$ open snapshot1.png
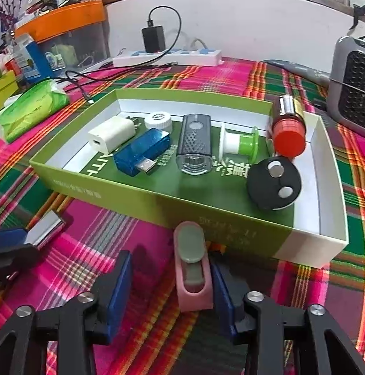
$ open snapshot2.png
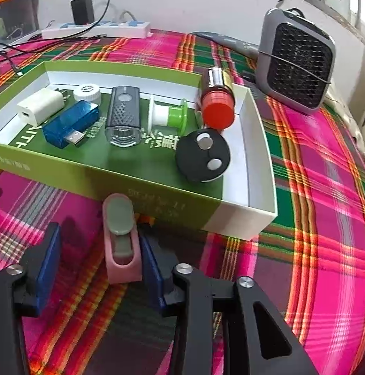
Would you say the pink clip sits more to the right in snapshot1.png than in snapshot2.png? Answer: yes
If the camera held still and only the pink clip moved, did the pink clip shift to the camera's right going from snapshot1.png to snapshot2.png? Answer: no
